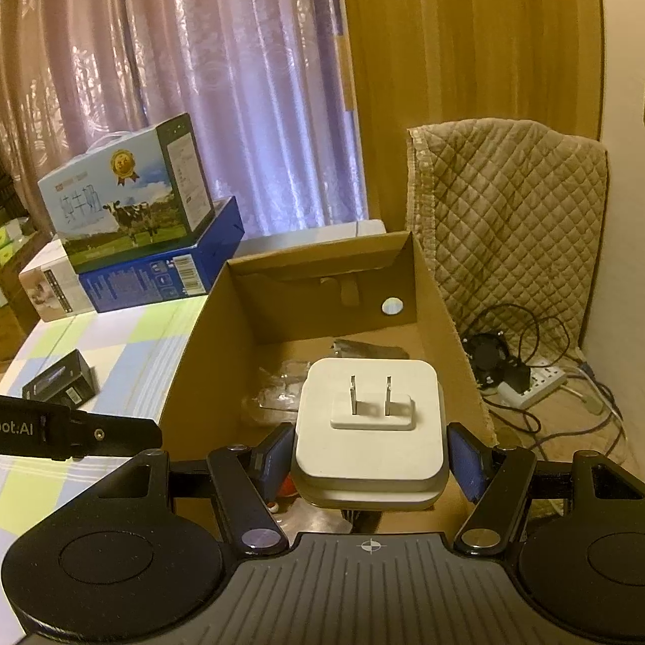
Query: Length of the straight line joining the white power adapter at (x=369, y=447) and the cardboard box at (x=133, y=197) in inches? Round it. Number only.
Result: 22
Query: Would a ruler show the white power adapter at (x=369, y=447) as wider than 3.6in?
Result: no
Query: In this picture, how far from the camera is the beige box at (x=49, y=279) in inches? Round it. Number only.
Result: 21
